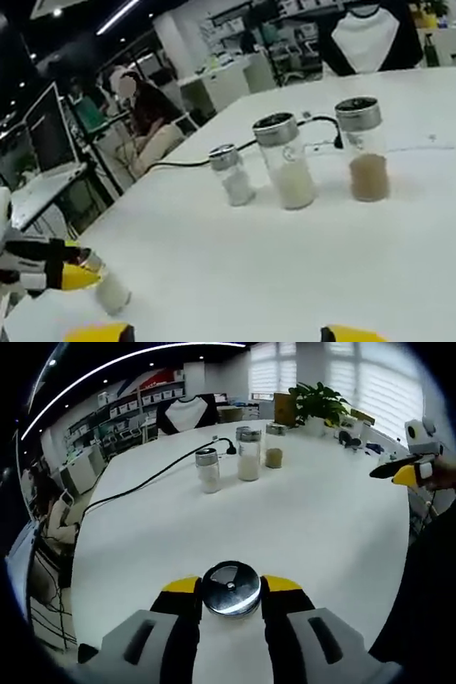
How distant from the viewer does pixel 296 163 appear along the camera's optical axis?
13.31 inches

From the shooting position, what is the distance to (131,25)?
5.25 meters

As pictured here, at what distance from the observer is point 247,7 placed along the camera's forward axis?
329.9 cm

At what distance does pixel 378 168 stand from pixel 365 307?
17.0 centimetres

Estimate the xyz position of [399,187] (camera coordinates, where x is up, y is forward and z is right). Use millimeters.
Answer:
(-15, 316, 227)

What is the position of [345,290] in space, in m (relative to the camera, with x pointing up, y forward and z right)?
(-0.109, 0.224, 0.112)

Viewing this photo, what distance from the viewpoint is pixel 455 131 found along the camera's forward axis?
0.37 metres

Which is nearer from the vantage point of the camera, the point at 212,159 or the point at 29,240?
the point at 29,240

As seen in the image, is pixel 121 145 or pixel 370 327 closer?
pixel 370 327

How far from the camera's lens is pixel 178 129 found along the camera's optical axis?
225.4cm

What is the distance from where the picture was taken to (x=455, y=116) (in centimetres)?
40.6

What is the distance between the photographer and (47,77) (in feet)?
4.91

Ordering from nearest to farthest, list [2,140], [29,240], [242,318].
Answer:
[242,318], [29,240], [2,140]

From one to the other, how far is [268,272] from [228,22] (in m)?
5.58

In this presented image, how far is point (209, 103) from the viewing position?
11.953 ft

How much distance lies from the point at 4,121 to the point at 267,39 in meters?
4.57

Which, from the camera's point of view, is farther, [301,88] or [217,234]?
[301,88]

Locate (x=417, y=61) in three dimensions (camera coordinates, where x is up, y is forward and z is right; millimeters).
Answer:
(414, 757, 666)

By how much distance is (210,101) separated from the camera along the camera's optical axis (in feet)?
11.39

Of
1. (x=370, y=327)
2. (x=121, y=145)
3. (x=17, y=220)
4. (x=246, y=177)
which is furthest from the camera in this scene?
(x=121, y=145)

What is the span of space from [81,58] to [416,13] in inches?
113.93

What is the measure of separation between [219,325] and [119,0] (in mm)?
5375

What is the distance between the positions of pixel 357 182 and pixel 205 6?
5.72 meters
